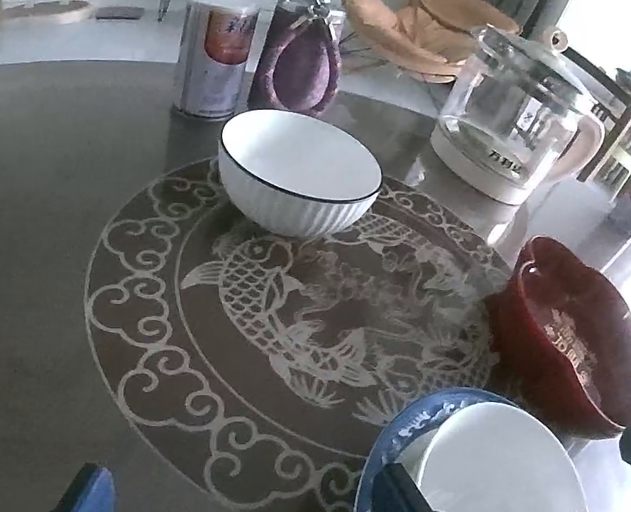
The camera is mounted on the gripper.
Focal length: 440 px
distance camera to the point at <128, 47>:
183 centimeters
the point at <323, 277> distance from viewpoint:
31 centimeters
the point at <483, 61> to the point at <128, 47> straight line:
193 centimeters
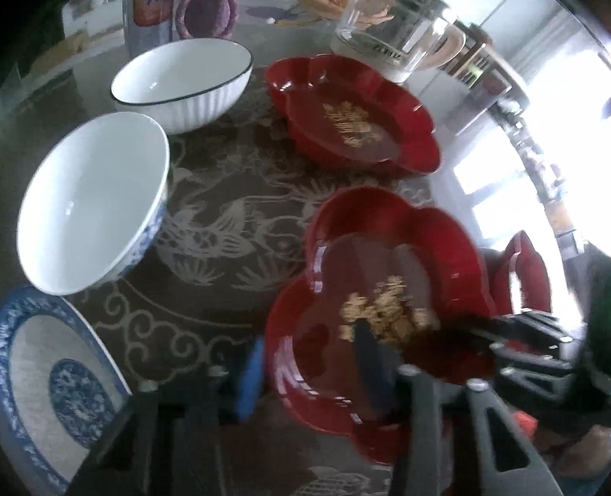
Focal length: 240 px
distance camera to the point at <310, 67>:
21 centimeters
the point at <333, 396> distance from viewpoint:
13 centimeters
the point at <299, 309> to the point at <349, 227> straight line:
7 centimeters
